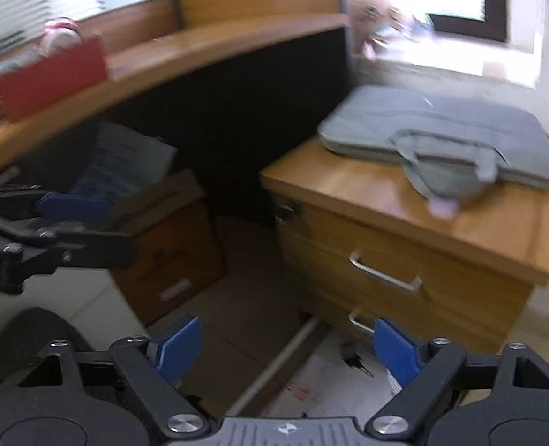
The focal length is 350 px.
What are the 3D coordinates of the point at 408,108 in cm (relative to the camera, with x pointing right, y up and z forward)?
(23.3, 20.5, 56.8)

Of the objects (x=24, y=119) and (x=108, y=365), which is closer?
(x=108, y=365)

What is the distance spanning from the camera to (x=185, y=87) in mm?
1187

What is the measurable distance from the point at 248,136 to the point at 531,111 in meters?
0.86

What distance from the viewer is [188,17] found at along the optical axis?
0.96 m

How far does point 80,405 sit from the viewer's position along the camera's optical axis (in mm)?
56

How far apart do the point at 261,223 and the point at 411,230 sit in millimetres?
1059

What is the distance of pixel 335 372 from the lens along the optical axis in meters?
0.73

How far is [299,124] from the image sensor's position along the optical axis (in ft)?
3.12

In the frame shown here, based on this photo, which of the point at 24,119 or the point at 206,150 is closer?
the point at 24,119

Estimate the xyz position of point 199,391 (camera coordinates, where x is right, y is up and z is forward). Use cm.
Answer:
(-21.4, -46.8, 89.3)

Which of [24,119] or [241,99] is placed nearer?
[24,119]

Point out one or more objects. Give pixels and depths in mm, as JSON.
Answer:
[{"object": "cardboard box", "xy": [167, 246], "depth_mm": 1065}, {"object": "low wooden drawer cabinet", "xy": [397, 251], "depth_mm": 451}, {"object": "grey laptop bag", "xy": [443, 139], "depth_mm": 481}]

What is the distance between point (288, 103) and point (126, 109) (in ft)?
1.75

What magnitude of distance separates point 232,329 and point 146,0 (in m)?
1.06

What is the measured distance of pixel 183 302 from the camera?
117.9 cm

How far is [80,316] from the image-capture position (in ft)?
1.83

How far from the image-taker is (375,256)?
0.48 meters
